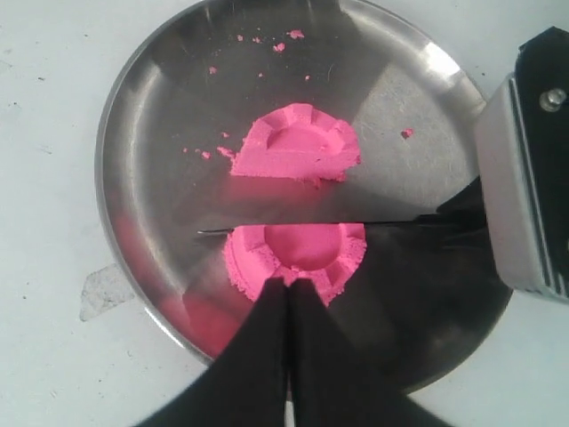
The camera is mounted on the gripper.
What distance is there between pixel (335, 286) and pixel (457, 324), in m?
0.091 m
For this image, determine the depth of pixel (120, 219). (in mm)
227 mm
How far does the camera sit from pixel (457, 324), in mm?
251 mm
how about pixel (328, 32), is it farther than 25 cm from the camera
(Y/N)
Y
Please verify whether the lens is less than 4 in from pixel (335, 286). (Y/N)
N
